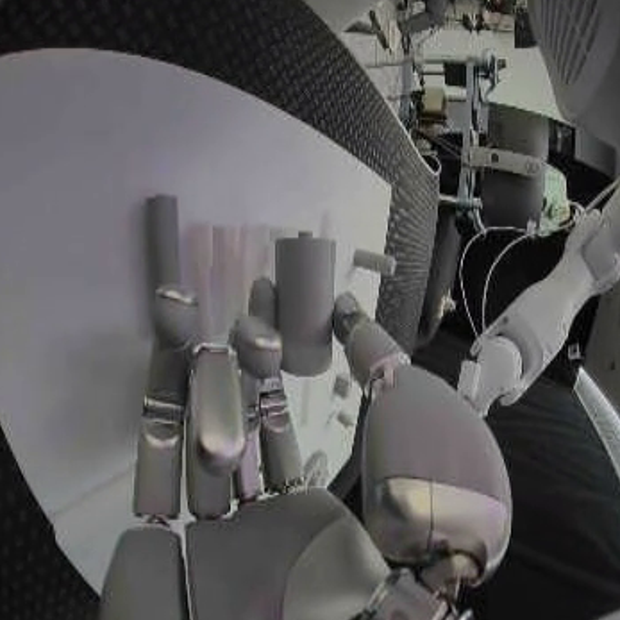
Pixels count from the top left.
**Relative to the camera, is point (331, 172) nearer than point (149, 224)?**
no

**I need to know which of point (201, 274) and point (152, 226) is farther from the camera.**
point (201, 274)

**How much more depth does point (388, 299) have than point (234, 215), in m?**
0.262 m

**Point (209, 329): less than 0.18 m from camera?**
yes

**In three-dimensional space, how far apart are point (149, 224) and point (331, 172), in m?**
0.153 m

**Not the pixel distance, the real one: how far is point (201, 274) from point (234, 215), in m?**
0.035 m

